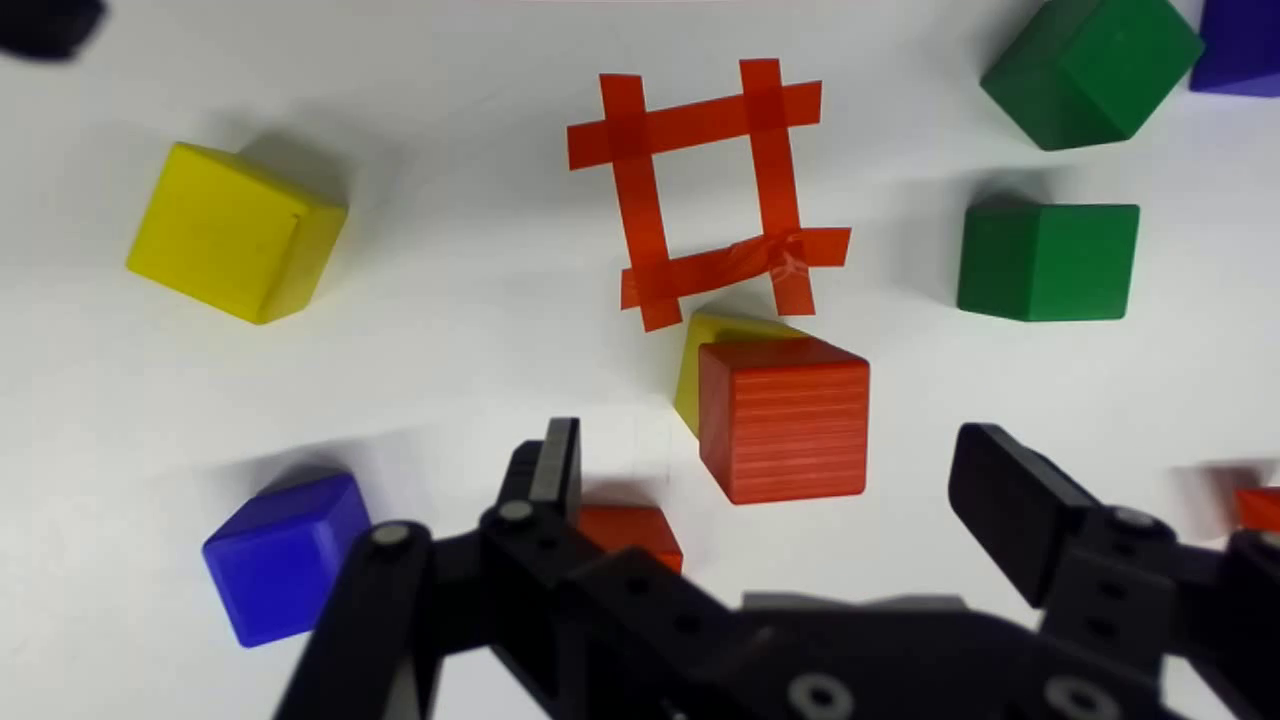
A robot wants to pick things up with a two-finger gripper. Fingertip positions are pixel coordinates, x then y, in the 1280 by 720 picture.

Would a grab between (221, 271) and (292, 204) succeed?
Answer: No

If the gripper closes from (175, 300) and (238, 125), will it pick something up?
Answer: Yes

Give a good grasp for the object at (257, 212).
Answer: [[176, 313], [337, 162]]

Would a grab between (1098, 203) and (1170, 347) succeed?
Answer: No

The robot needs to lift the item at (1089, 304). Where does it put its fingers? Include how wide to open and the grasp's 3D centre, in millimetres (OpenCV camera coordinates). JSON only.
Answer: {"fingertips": [[1001, 177], [1066, 336]], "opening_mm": 85, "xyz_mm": [189, -46, 320]}

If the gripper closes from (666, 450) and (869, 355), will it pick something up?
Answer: Yes

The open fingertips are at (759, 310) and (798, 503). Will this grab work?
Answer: Yes

